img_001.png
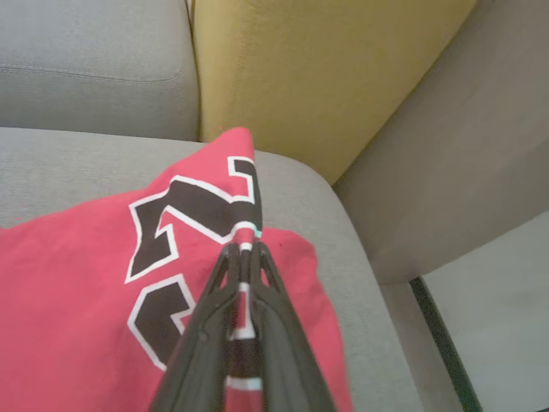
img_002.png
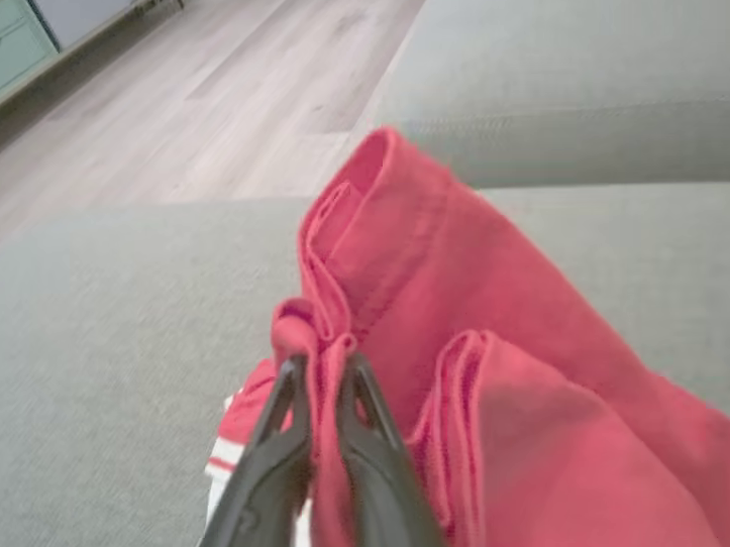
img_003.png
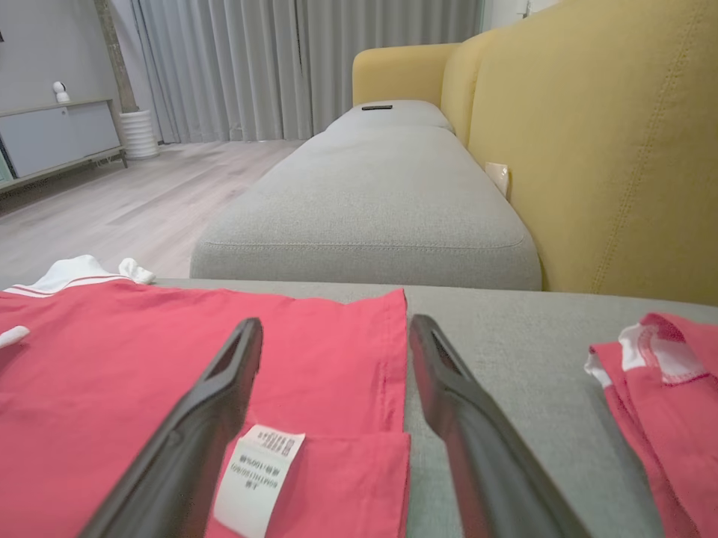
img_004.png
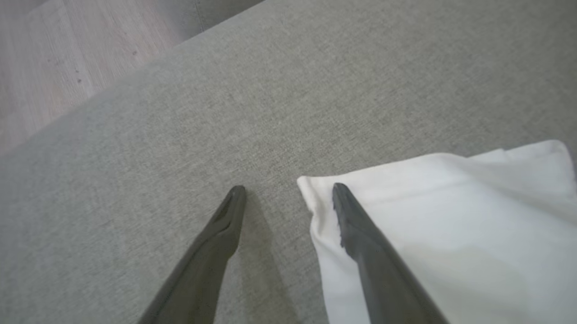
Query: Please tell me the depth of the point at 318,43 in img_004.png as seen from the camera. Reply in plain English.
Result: The scene depth at the point at 318,43 in img_004.png is 124 mm.
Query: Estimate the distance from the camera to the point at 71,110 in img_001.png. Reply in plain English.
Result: Looking through the camera, the point at 71,110 in img_001.png is about 391 mm away.
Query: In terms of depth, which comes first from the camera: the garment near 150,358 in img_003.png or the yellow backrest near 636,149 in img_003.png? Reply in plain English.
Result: In the comparison between the garment near 150,358 in img_003.png and the yellow backrest near 636,149 in img_003.png, the closer to the camera is the garment.
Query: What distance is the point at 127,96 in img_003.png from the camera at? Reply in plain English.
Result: In camera coordinates, the point at 127,96 in img_003.png has a depth of 3049 mm.
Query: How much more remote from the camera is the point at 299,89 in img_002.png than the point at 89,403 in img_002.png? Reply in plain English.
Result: The camera's distance to the point at 299,89 in img_002.png is greater than its distance to the point at 89,403 in img_002.png by 1288 mm.
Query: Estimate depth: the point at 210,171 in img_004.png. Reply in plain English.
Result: The distance from the camera to the point at 210,171 in img_004.png is 111 mm.
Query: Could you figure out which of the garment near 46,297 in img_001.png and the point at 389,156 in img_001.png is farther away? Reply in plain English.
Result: Between the garment near 46,297 in img_001.png and the point at 389,156 in img_001.png, the object deeper in the scene is the point at 389,156 in img_001.png.
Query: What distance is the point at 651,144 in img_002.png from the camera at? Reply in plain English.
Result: The point at 651,144 in img_002.png appears at a camera distance of 468 mm.
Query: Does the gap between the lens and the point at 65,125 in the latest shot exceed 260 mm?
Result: no
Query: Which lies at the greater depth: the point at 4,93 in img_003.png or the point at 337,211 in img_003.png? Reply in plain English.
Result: Between the point at 4,93 in img_003.png and the point at 337,211 in img_003.png, the greater distance from the camera belongs to the point at 4,93 in img_003.png.
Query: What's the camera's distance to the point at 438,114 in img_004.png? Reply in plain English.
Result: The image puts the point at 438,114 in img_004.png at a depth of 105 mm.
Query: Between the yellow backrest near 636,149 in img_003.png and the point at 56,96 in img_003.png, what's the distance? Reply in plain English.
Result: The segment joining the yellow backrest near 636,149 in img_003.png and the point at 56,96 in img_003.png has a length of 3451 mm.
